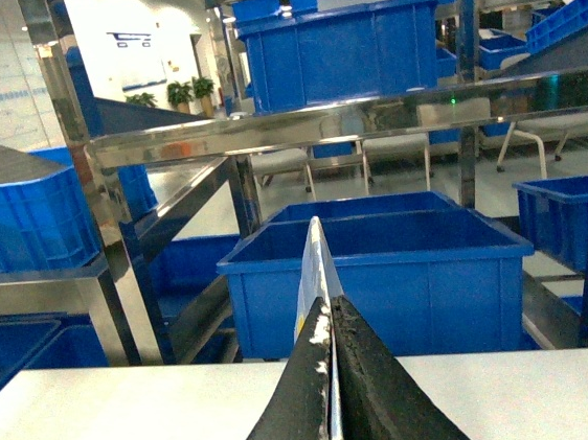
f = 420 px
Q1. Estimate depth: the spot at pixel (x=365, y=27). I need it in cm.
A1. 72.3 centimeters

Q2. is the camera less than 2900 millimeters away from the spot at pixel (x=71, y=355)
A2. yes

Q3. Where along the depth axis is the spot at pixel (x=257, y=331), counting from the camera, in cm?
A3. 69.7 centimeters

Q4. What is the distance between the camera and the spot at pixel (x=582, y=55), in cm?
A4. 54.2 centimeters

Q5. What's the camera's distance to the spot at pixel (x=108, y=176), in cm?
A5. 57.6 centimeters

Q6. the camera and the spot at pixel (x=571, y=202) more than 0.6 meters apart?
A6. yes

